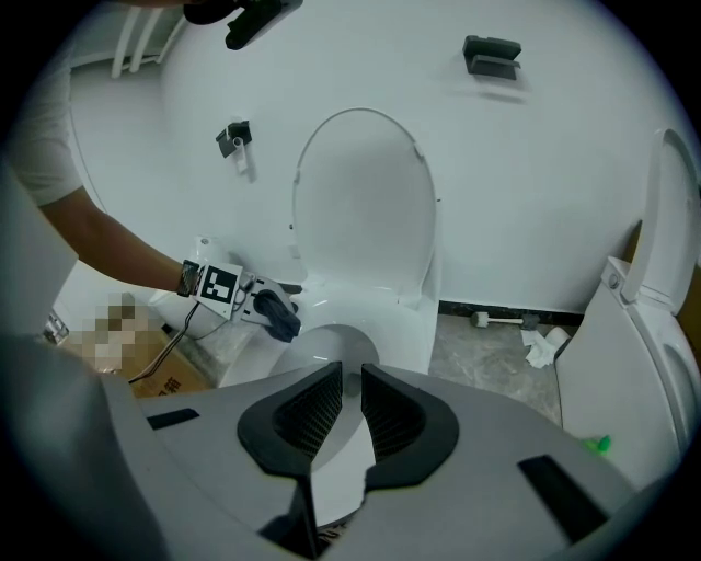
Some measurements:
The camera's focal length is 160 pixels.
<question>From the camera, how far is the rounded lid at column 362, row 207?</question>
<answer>Roughly 0.341 meters.</answer>
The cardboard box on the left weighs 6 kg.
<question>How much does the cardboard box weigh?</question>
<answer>The cardboard box weighs 6 kg.</answer>
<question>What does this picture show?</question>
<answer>It shows a white toilet with its lid up, seen from above my dark gripper jaws, with a person's arm reaching in from the left.</answer>
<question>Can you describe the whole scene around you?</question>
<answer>I'm looking down at a white toilet with its lid raised against a white wall, with my dark gripper jaws in the foreground. On the left, a person's arm reaches in with a black-and-white square marker at the wrist, near a cardboard box. On the right is another white fixture with a raised lid, and a dumbbell-shaped object and some crumpled white material lie on the grey floor.</answer>
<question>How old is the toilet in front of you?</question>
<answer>I can't tell how old the toilet is from this photo.</answer>
